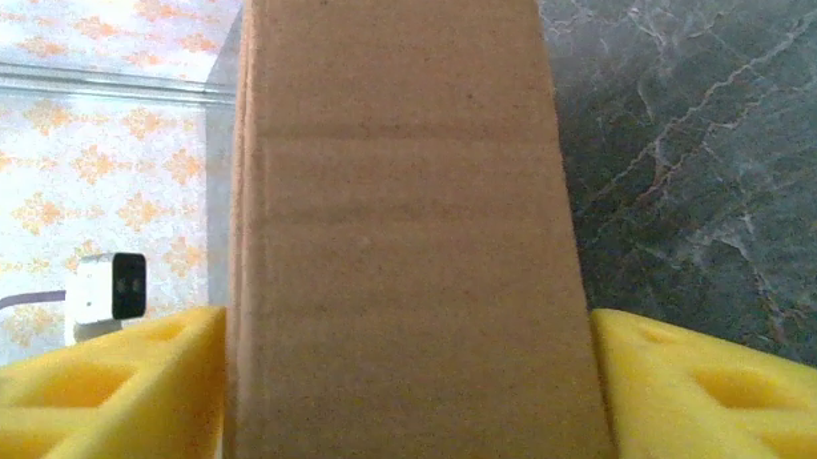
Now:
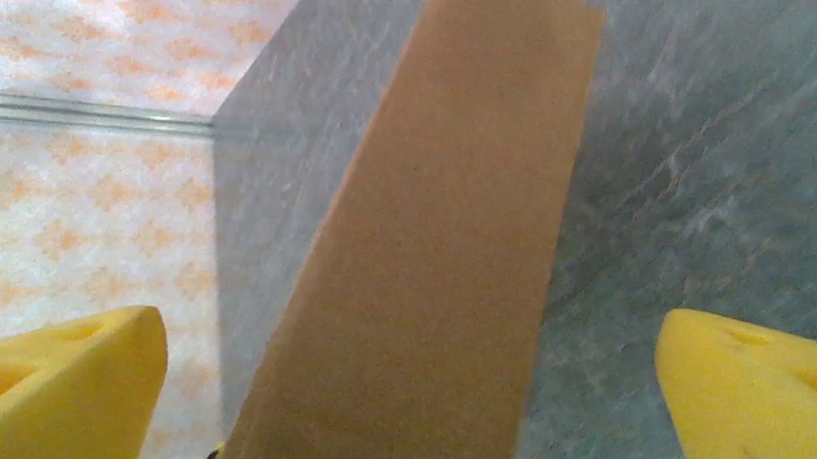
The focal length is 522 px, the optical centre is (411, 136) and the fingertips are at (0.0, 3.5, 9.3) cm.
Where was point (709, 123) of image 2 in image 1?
[716, 88]
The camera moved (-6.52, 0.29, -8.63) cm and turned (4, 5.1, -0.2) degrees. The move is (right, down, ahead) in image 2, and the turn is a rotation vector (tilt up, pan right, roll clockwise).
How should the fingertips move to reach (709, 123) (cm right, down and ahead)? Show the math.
In image 1: (716, 88)
Lens distortion: small
With the camera's turn undone = (716, 88) rotated by (-4, -5.1, 0.2) degrees = (656, 127)
Parallax in x = 656 - 709 = -53 px
Pixels from centre = 656 - 411 = 245 px
Depth = (focal length * move right - pixels from centre * move ahead) / parallax = (522 * (-6.52) - 245 * (-8.63)) / (-53) = (-3403.44 - (-2114.35)) / (-53) = -1289.09 / (-53) = 24.3 cm
Right of the camera: about 14.1 cm
Down from the camera: about -0.6 cm
Offset = (right, down, depth) - fingertips = (14.1, -0.6, 24.3) - (0.0, 3.5, 9.3) = (14.1, -4.1, 15.0) cm
Would the fingertips close on that exact spot? no
